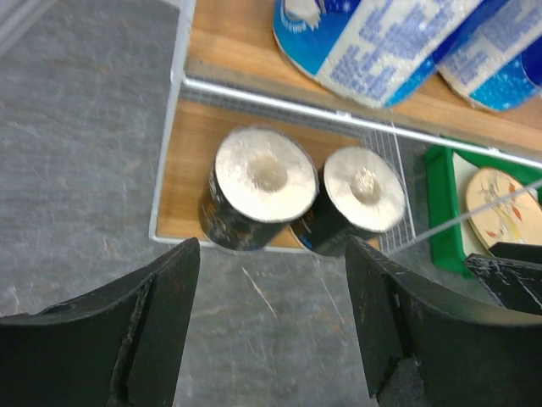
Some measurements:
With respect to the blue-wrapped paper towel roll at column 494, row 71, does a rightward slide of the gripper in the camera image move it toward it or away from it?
toward it
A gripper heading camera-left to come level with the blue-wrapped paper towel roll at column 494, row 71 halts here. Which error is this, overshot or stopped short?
overshot
